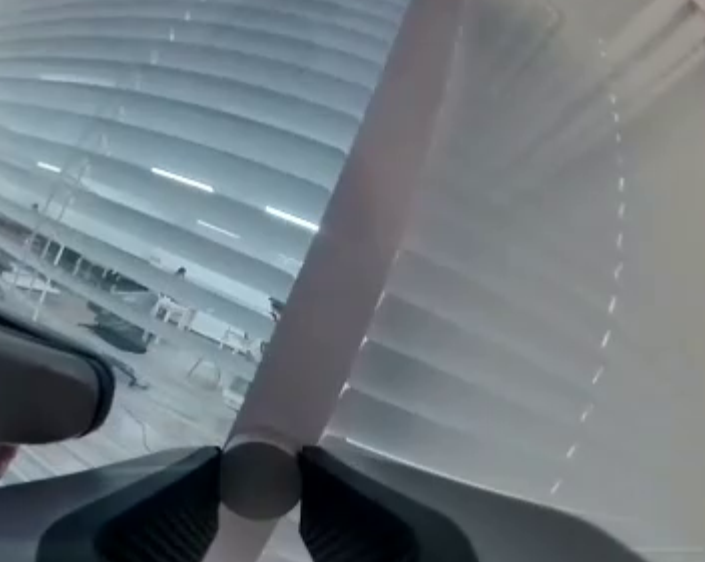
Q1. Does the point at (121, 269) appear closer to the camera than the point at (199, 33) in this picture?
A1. Yes

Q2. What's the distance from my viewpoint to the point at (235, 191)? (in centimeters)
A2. 15.9 centimeters

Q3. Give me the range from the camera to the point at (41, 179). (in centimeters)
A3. 13.9 centimeters

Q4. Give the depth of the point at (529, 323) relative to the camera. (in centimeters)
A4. 17.4 centimeters

